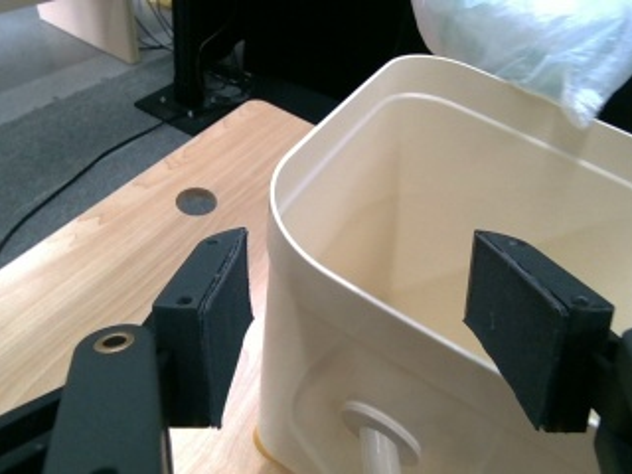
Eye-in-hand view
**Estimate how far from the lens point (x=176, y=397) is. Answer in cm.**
Around 7.2 cm

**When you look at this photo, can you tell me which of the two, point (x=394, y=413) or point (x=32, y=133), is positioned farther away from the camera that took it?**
Point (x=32, y=133)

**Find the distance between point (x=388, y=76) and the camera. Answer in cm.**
Around 22.0 cm

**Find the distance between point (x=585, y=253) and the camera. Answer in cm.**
Around 24.8 cm

